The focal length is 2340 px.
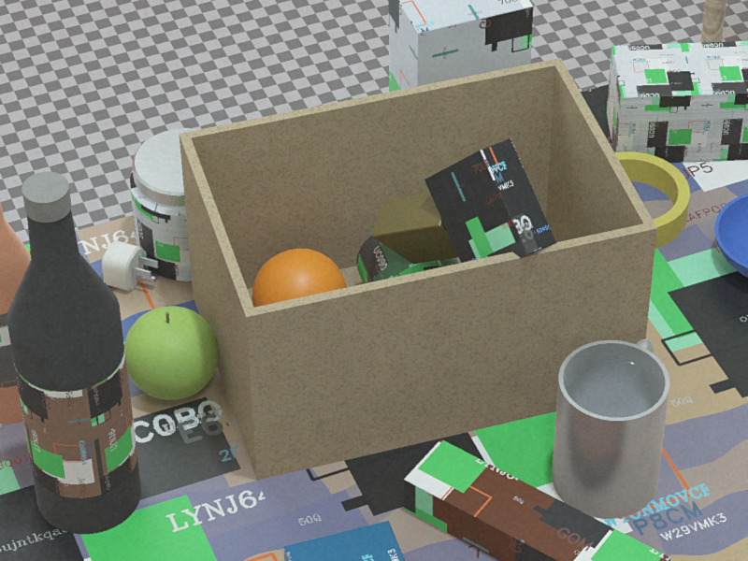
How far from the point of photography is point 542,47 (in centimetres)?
355.9

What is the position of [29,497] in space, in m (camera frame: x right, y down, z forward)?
(-0.251, 0.158, 1.706)

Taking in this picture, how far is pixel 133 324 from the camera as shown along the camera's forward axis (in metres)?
1.756

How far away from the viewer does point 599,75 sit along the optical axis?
3510 mm

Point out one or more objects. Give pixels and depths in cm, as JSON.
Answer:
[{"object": "charger", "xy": [125, 266], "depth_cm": 183.5}, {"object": "mug", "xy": [609, 448], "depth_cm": 163.4}]

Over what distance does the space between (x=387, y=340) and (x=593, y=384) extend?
0.518 feet

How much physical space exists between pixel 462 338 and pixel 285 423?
14.1 centimetres

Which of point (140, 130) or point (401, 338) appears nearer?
point (401, 338)

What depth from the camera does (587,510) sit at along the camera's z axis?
1685 mm

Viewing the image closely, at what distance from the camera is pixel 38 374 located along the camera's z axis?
1569mm

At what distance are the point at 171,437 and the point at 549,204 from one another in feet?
1.204

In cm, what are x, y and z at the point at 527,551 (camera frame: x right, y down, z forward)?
(10.7, 18.8, 163.1)

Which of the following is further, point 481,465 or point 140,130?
point 140,130

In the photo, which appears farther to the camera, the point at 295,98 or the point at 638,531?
the point at 295,98

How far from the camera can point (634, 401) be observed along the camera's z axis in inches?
66.94

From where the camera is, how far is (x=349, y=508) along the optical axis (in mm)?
1696

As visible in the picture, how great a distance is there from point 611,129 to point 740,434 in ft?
1.124

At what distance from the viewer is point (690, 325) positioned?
5.989ft
